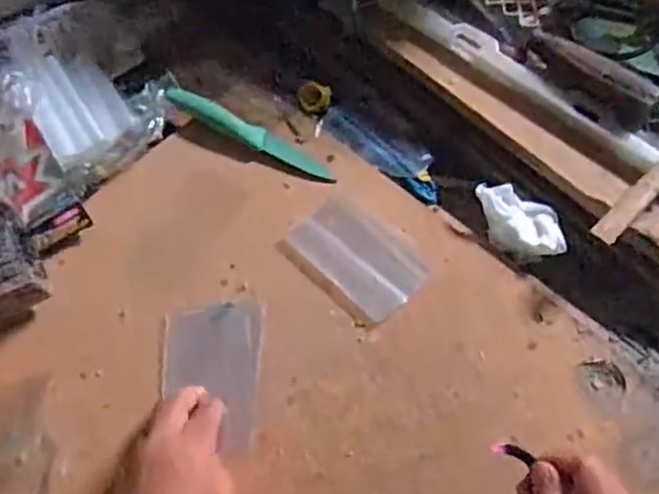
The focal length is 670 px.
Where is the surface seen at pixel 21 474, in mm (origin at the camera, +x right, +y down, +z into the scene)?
(-217, 161, 481)

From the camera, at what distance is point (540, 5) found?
60.7 cm

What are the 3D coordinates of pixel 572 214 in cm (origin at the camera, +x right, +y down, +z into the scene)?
(19.7, -2.6, 53.4)

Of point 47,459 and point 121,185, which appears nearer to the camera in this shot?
point 47,459

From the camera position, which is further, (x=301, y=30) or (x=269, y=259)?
(x=301, y=30)

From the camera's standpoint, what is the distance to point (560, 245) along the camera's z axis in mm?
531

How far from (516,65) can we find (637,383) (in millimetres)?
278

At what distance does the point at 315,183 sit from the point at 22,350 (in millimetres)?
268

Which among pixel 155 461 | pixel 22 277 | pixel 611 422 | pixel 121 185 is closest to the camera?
pixel 155 461

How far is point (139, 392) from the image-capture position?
50.2 cm

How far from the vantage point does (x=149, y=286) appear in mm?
548

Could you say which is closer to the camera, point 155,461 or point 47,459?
point 155,461

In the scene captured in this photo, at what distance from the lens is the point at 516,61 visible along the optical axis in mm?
575

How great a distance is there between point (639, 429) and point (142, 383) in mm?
359

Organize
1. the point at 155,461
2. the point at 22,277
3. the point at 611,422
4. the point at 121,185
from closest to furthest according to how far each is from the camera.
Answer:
the point at 155,461
the point at 611,422
the point at 22,277
the point at 121,185

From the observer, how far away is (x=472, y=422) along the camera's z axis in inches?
18.38

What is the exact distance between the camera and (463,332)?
1.628ft

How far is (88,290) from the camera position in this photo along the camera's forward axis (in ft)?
1.804

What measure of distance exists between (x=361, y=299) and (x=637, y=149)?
0.247 m

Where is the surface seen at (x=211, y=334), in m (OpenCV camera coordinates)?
(-0.091, 0.068, 0.521)

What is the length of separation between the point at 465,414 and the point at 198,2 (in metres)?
0.460

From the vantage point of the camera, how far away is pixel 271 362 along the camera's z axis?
19.79 inches

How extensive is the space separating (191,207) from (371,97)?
0.197 m
